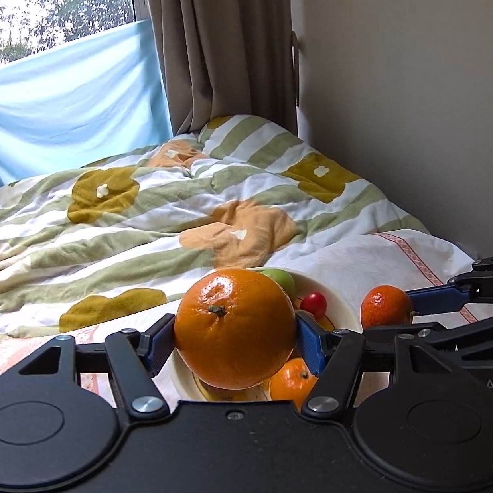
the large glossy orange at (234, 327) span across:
5.5 cm
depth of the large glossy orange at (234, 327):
11.9 cm
